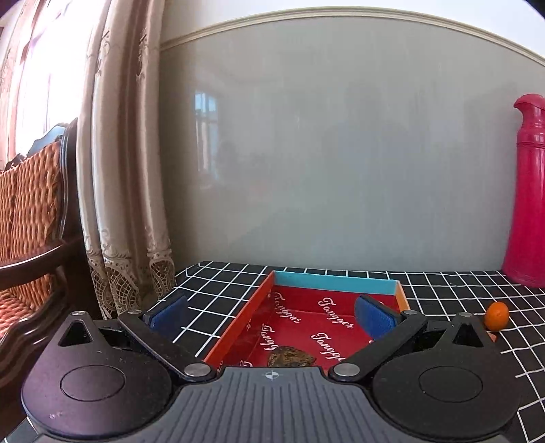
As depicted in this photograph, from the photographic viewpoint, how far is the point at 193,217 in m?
0.59

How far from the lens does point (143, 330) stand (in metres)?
0.08

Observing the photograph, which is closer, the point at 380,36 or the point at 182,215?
the point at 380,36

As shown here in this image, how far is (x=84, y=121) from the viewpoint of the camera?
0.40 meters

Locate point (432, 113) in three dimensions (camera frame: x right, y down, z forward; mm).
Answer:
(322, -245, 395)

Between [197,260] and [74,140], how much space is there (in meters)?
0.47

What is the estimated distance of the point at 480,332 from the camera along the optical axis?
65 millimetres

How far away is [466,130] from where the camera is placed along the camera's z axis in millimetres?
380

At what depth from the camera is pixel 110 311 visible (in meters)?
0.50

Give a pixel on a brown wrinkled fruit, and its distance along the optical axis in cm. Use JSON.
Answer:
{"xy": [289, 356], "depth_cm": 18.9}

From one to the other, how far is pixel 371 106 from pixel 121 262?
1.992 ft

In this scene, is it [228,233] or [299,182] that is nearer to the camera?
[299,182]

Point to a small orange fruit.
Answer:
(497,316)

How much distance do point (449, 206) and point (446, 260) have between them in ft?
0.39

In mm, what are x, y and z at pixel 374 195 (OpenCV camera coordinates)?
(202, -78, 473)

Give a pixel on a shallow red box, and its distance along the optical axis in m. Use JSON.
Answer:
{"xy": [259, 309], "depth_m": 0.293}

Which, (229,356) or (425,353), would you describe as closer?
(425,353)

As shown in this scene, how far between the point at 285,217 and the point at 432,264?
338mm

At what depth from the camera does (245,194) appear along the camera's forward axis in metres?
0.54

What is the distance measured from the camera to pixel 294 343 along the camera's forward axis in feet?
0.92
